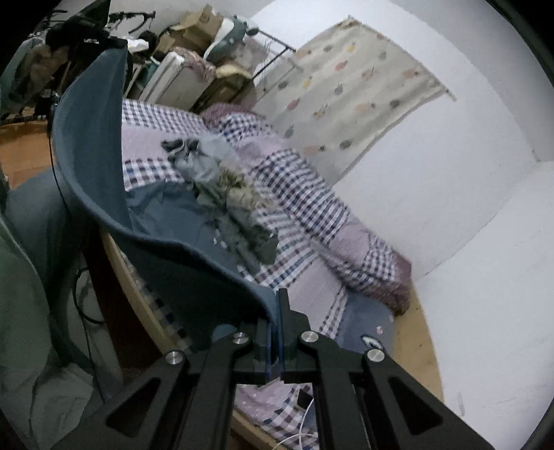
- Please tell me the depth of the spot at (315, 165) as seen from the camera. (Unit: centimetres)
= 164.2
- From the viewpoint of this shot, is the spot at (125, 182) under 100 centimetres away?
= yes
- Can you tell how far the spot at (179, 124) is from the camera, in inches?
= 39.6
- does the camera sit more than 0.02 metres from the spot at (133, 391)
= yes
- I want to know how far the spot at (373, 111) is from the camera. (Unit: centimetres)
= 133.9
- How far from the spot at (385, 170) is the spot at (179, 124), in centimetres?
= 147.1
